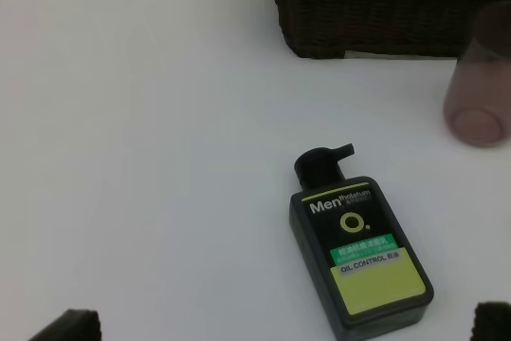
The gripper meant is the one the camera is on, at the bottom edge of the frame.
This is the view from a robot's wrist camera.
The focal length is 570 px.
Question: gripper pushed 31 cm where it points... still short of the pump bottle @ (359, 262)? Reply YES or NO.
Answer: NO

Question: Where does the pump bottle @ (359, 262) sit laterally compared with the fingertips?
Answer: right: 0.056 m

